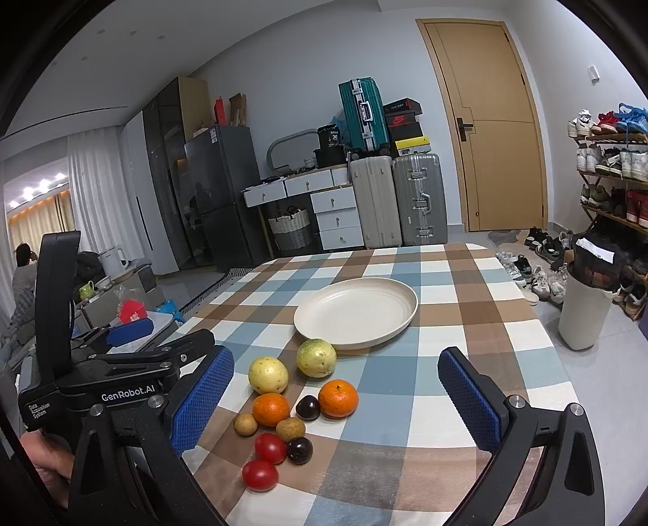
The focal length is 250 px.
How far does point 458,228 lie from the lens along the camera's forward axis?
2146 mm

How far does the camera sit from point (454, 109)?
1653 millimetres

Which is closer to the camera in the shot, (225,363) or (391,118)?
(225,363)

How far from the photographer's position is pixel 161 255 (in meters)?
2.90

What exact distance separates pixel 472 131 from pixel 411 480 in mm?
2454

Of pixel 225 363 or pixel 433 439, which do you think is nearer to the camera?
pixel 225 363

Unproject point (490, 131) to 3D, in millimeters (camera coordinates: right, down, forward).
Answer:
(1404, -1357, 1632)

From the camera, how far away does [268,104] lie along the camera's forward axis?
2073 mm

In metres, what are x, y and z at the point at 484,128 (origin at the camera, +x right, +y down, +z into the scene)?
(1.348, -1.381, 1.637)

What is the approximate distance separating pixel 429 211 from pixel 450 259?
4.190 feet

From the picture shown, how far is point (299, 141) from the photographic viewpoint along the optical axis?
2157 mm

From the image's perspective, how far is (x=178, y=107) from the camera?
1.87m

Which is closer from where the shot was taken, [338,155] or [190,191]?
[338,155]

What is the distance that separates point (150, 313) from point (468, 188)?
2.53 m

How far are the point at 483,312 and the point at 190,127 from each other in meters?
3.01

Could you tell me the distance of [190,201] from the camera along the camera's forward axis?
236.8 cm

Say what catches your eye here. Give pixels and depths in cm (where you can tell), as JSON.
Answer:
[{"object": "dark plum", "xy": [308, 407], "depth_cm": 23.2}, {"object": "greenish guava", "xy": [316, 357], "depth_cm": 27.4}, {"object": "plate", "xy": [409, 301]}, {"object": "yellow guava", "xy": [268, 375], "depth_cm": 25.9}]

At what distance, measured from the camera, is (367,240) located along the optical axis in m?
1.95
